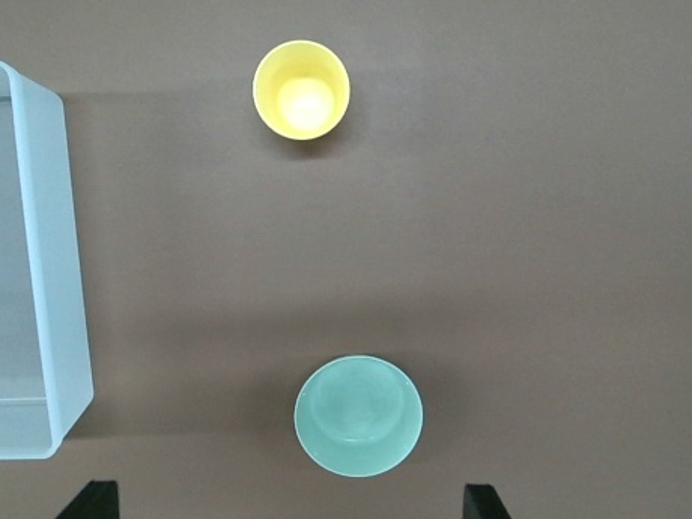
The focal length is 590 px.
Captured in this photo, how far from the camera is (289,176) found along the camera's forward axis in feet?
1.824

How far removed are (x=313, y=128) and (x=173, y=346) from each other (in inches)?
9.99

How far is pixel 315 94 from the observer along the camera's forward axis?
0.543m

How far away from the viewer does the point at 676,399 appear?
23.59 inches

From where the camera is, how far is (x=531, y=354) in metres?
0.588

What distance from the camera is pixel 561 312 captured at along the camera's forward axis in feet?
1.912

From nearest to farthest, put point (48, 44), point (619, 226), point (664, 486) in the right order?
point (48, 44)
point (619, 226)
point (664, 486)

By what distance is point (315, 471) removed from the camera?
23.52 inches

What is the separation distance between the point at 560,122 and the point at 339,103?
0.217m

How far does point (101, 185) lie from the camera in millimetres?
551

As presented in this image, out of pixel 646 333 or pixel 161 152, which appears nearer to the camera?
pixel 161 152

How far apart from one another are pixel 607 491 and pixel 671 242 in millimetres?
266

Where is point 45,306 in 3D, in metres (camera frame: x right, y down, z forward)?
(-0.247, 0.038, 0.471)

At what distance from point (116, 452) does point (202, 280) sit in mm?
203

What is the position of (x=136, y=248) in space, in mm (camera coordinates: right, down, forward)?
(-204, -10, 560)

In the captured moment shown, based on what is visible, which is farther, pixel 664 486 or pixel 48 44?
pixel 664 486

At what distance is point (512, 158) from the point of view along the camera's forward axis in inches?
22.07

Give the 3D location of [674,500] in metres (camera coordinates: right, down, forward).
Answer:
(0.348, 0.255, 0.615)

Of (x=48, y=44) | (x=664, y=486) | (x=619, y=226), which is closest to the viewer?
(x=48, y=44)

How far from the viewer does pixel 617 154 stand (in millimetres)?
563

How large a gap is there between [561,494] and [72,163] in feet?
1.954

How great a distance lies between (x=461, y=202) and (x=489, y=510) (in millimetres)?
454
